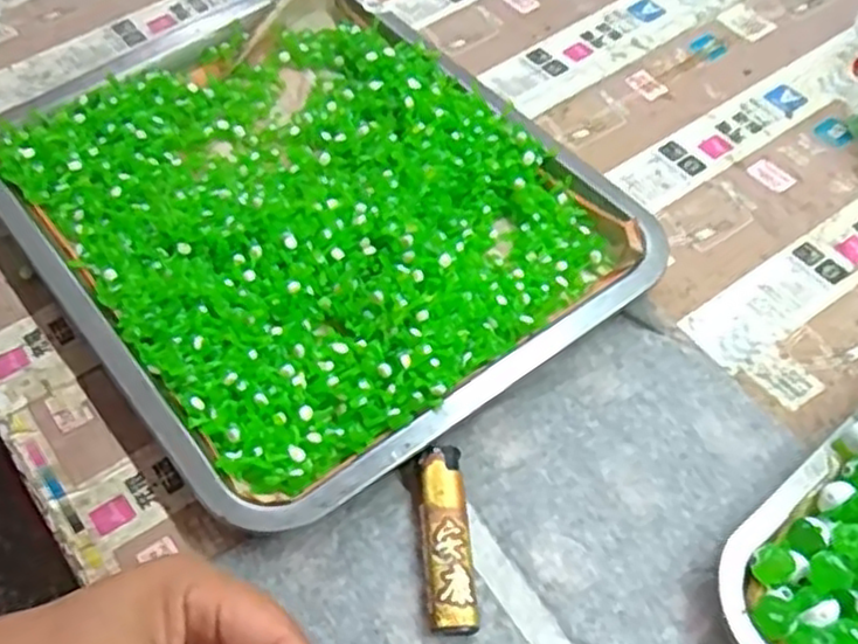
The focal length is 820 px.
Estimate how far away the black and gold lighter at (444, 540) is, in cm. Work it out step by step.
Opposite edges: (435, 446), (455, 634)
Actual span ≈ 7.9 cm
Span in the image = √((455 - 435)² + (634 - 446)²) = 189 px
Depth = focal length × actual span / span in the image = 820 × 7.9 / 189 = 34.3 cm
